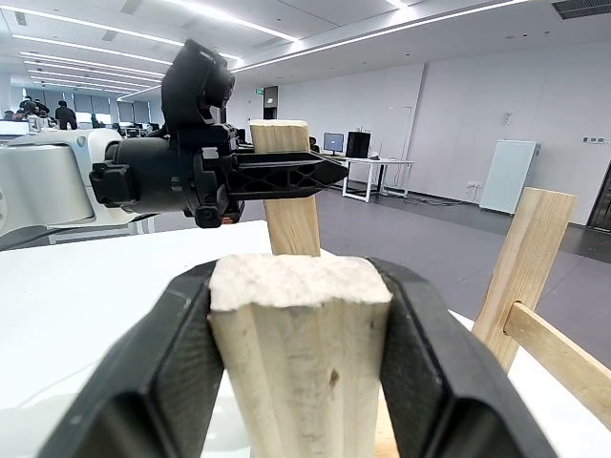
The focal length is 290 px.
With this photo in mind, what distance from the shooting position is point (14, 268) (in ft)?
1.630

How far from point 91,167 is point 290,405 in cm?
21.0

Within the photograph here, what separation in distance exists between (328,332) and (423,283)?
0.027 m

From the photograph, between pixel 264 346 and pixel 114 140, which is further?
pixel 114 140

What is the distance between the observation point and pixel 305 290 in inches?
2.77

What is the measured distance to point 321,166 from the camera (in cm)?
18.4

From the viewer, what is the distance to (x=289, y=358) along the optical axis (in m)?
0.073

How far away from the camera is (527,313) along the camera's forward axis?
0.197 meters

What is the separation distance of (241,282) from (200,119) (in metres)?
0.142

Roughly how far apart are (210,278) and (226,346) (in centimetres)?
1.8

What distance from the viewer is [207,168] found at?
0.178 meters

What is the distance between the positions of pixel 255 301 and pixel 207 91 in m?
0.159

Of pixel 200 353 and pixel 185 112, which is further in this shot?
pixel 185 112

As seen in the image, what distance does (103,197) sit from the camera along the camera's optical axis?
0.586 feet

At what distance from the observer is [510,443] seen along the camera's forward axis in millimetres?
47

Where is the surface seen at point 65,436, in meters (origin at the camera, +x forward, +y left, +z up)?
(0.046, 0.039, -0.031)

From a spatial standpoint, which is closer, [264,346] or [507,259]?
[264,346]

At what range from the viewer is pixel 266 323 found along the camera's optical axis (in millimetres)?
69

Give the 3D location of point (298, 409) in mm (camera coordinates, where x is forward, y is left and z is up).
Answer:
(81, 2, -46)

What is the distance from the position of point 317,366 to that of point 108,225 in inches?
8.24

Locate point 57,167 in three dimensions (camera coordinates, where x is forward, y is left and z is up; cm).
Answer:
(19.4, 16.6, 5.2)
